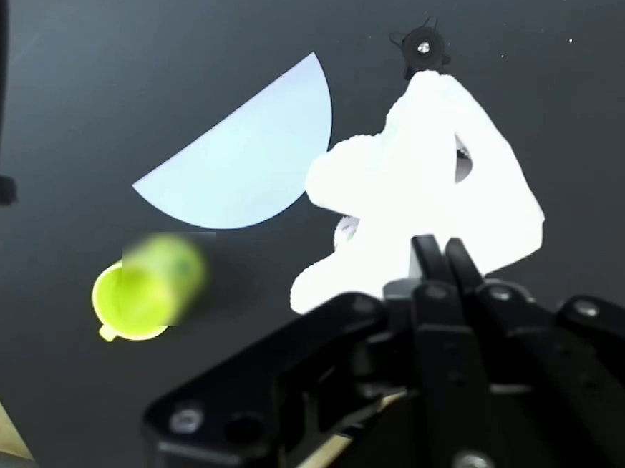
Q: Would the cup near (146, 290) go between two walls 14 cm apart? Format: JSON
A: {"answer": true}
